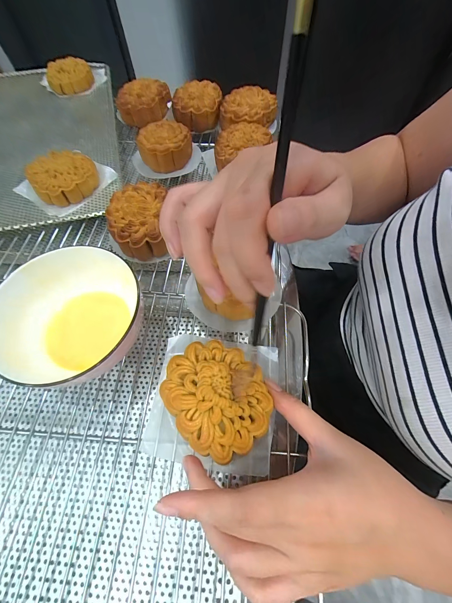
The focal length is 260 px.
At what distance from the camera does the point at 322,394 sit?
358 mm

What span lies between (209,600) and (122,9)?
7.585 feet

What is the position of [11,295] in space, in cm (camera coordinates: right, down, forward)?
(-17.4, -0.5, 21.3)

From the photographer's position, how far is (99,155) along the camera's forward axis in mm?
417

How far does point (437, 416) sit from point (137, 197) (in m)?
0.326

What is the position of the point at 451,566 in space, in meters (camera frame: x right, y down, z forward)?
(0.134, 0.158, 0.156)

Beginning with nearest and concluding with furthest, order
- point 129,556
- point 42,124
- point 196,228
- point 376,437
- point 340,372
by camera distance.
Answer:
point 196,228 < point 129,556 < point 376,437 < point 340,372 < point 42,124

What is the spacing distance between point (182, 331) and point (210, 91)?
0.370 m

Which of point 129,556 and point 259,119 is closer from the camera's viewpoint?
point 129,556

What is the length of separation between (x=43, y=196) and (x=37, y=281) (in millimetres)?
163

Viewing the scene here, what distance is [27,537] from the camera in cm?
20.4

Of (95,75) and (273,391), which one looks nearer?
(273,391)

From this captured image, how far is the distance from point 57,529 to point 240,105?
1.674 feet

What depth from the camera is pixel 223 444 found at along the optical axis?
181 millimetres

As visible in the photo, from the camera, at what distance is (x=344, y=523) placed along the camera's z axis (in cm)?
14.6

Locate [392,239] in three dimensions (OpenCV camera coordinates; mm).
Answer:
(147, -55, 232)

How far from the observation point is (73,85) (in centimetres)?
47.6

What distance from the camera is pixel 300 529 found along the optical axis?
144mm

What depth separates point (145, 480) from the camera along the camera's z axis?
0.218 meters

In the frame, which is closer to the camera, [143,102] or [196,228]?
[196,228]

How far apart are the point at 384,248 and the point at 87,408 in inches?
12.30

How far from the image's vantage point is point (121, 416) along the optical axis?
242mm

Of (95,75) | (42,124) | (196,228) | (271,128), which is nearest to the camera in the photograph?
(196,228)
